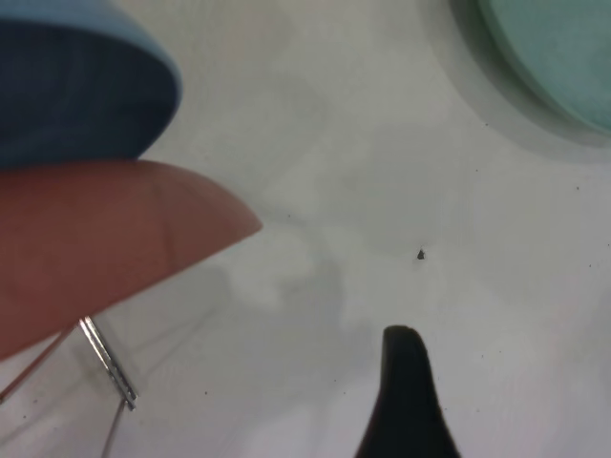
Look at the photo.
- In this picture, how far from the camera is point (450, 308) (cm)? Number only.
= 29.9
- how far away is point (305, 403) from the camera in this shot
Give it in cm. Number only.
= 27.4
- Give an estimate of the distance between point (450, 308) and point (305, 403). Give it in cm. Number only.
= 8.8
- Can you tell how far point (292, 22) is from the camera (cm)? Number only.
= 27.6
